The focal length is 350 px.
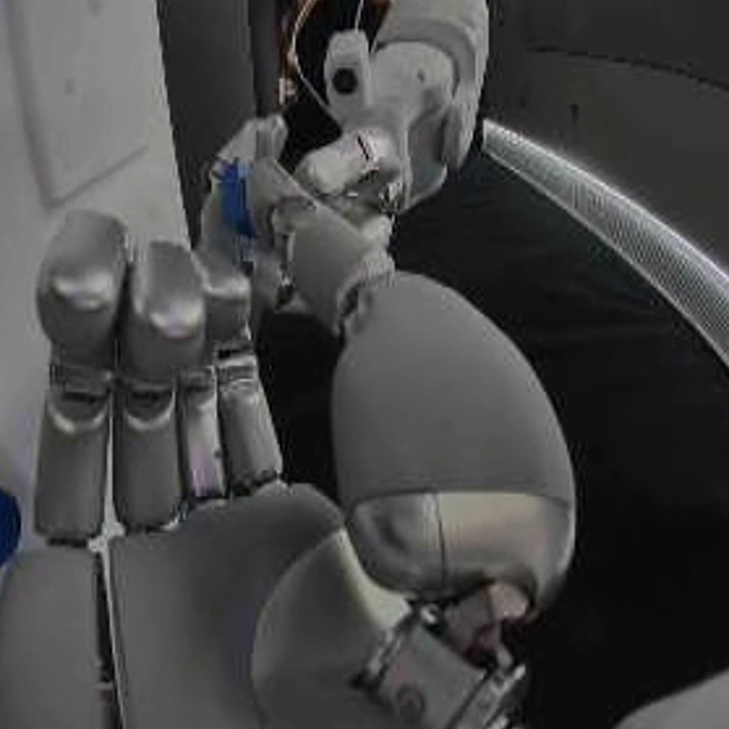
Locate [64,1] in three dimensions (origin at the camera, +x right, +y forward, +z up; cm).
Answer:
(-13.5, 8.3, 13.2)

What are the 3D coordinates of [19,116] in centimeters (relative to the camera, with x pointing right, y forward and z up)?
(-13.6, 7.8, 7.5)

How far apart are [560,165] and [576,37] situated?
689mm

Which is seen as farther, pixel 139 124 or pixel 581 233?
pixel 581 233

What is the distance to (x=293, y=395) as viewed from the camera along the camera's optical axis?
3.435ft

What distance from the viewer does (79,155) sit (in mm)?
120

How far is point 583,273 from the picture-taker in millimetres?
1622

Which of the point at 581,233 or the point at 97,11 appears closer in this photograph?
the point at 97,11

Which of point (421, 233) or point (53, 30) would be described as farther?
point (421, 233)

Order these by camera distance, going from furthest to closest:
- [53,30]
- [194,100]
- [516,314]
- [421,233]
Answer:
[421,233] > [516,314] > [194,100] > [53,30]

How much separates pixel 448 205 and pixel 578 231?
2.799ft

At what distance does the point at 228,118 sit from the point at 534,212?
87.70 inches

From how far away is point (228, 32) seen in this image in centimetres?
39.2

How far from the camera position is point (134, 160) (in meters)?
0.177

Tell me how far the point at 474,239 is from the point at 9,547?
199.0cm

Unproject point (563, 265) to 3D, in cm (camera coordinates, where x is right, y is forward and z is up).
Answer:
(104.4, 167.8, 36.4)

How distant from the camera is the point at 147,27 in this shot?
6.52 inches

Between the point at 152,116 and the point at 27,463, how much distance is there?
0.206 meters

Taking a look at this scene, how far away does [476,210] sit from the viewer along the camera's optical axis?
2.121 metres

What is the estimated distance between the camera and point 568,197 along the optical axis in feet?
6.780

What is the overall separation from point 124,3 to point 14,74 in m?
0.109

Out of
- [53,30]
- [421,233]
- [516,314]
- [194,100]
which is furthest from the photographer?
[421,233]

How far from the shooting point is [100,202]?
14.4 cm
